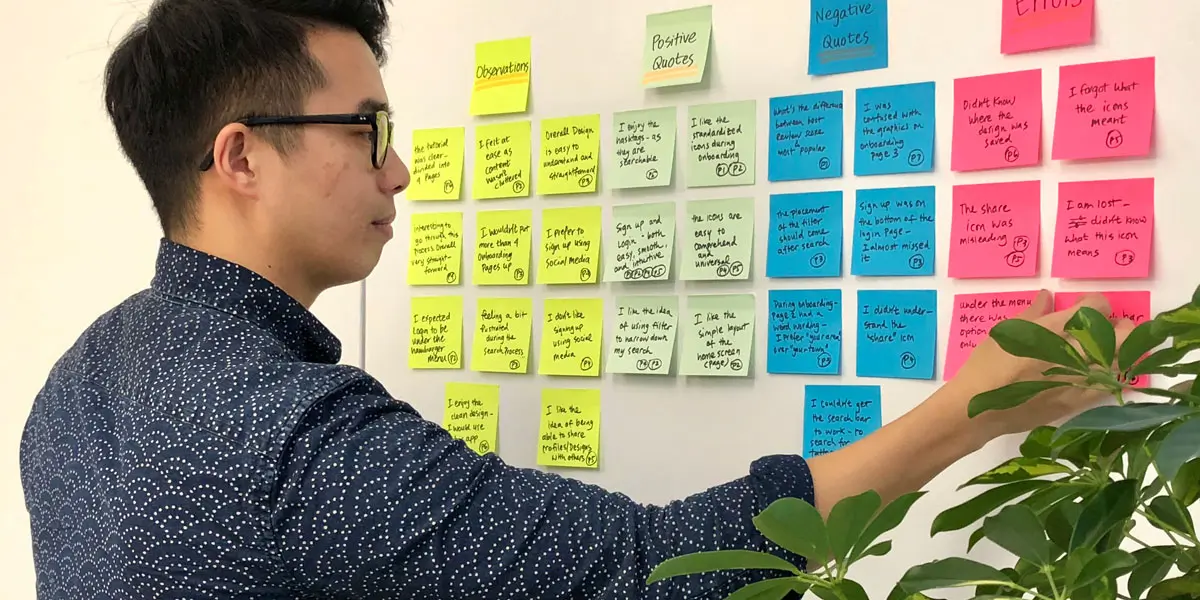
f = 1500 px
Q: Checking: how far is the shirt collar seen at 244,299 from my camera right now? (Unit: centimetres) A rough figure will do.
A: roughly 112 centimetres
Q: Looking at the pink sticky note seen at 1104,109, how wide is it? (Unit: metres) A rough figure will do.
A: roughly 0.09 metres
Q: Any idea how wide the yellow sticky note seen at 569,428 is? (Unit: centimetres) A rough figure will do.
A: roughly 7 centimetres
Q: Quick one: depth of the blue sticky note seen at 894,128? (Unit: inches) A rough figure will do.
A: roughly 48 inches
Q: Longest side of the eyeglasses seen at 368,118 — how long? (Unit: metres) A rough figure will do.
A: roughly 0.15 metres
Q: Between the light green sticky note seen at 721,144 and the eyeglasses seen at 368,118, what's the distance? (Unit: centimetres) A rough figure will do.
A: roughly 32 centimetres
